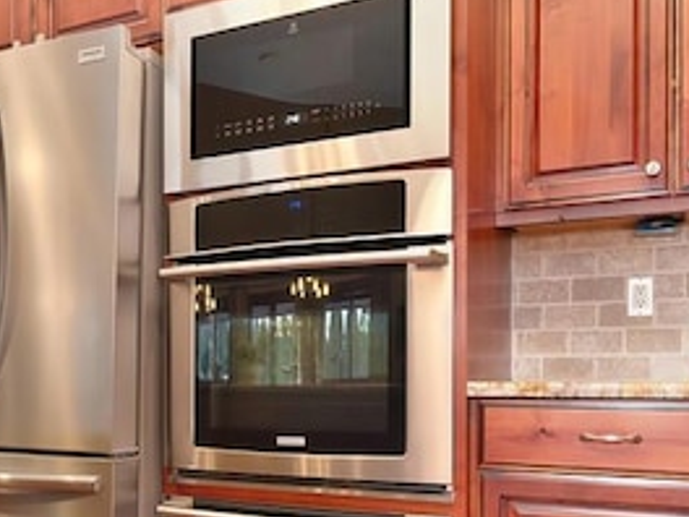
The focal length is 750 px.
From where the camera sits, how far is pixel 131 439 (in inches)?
73.3

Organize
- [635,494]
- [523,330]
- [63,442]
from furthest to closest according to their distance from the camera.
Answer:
[523,330] → [63,442] → [635,494]

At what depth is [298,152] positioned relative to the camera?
1907 millimetres

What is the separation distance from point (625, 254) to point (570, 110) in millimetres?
461

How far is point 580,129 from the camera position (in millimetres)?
1995

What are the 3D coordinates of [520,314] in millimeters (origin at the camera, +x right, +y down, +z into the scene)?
(531, 179, 2267)

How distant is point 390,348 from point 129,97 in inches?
36.2

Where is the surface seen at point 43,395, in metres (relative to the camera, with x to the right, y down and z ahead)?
(-0.77, 0.35, 1.87)

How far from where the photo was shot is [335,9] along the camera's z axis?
1933 millimetres

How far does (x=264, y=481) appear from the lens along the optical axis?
181cm

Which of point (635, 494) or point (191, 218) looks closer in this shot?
point (635, 494)

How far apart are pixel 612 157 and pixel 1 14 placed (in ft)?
6.06

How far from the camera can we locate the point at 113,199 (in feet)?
6.22

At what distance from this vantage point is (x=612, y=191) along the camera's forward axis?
1.95 meters

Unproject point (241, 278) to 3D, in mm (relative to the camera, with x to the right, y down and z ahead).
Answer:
(-261, 58, 1906)

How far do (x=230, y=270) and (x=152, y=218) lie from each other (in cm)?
28

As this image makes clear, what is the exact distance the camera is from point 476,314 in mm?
1791

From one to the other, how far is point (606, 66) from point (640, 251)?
1.73 feet

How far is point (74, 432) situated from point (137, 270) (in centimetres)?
44

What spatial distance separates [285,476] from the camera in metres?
1.79

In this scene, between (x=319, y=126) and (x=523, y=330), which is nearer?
(x=319, y=126)

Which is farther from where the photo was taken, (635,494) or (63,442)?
(63,442)

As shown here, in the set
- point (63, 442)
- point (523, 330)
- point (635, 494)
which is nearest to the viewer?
point (635, 494)
